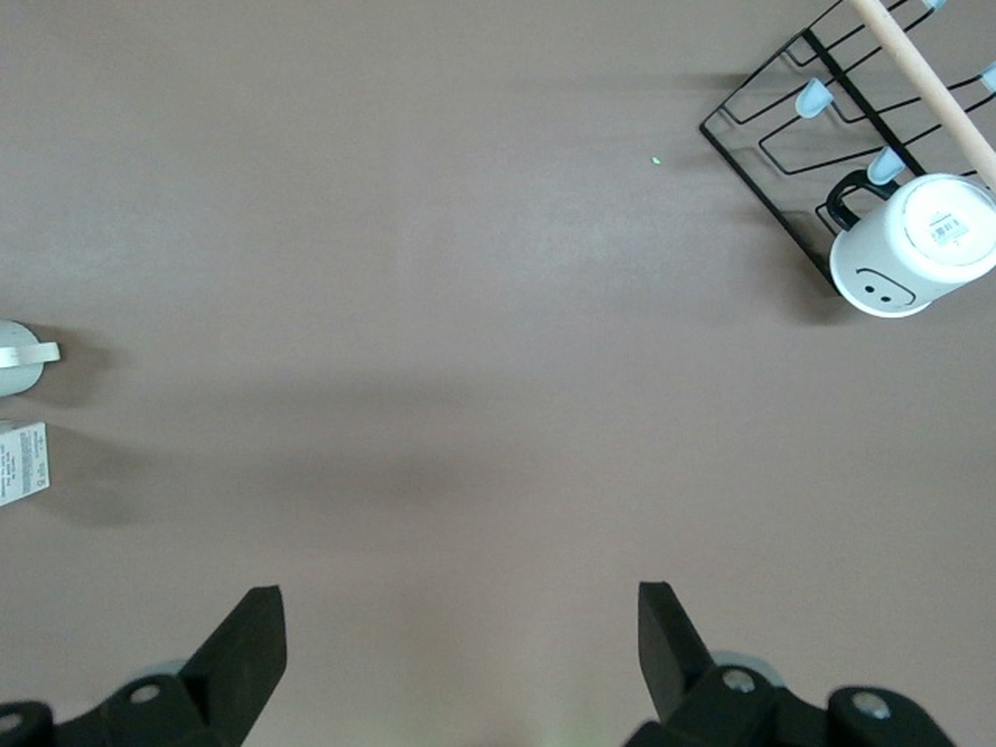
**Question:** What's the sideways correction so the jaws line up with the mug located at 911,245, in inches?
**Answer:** Looks like 12.3 in right.

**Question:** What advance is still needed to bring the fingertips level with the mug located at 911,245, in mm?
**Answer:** That'd be 285 mm.

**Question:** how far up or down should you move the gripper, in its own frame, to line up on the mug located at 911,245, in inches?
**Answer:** The gripper should go 4.8 in up.

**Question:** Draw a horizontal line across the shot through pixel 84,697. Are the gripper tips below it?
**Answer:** No.

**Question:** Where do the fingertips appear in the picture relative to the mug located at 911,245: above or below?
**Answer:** The fingertips appear below the mug located at 911,245 in the picture.

